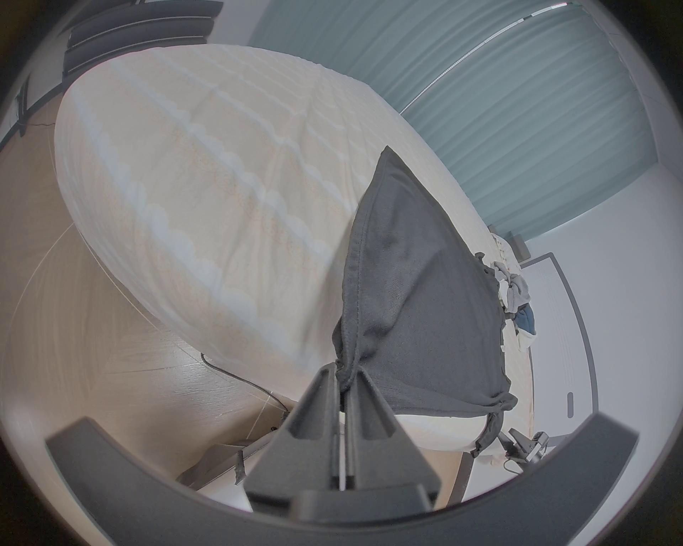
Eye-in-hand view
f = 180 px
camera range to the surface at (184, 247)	9.4 cm.
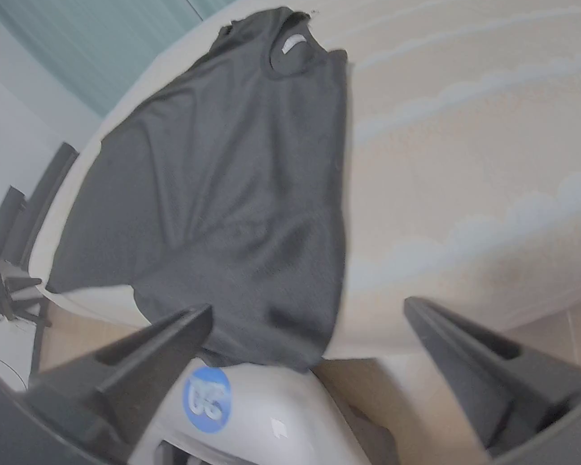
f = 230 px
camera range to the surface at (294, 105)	16.1 cm.
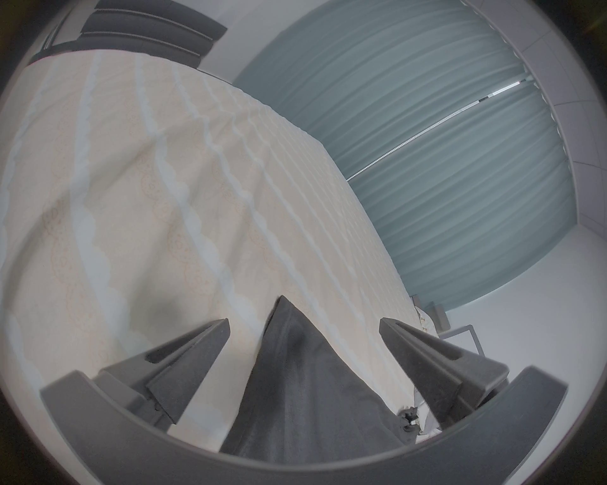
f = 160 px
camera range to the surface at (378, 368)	24.2 cm.
